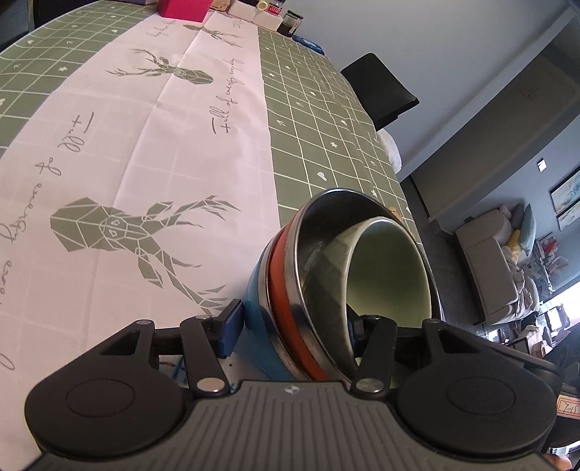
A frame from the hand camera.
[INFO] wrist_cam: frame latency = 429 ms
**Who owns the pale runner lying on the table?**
I can't tell who owns it from the photo.

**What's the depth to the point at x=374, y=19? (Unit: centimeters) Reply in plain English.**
Looking through the camera, the point at x=374, y=19 is about 78.0 centimeters away.

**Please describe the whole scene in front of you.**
You are looking along a table with a green grid pattern and a pale runner decorated with leafy prints and script-like marks. Several bowls nested together are tilted on their side near your black gripper. A black chair stands beside the table, and a seat with cushions is in the background.

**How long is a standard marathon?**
About 42.2 kilometres

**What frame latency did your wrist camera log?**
429 ms

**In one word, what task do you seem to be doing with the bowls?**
Stacking

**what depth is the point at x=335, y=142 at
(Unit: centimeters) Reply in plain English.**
The depth of the point at x=335, y=142 is 43.8 centimeters.

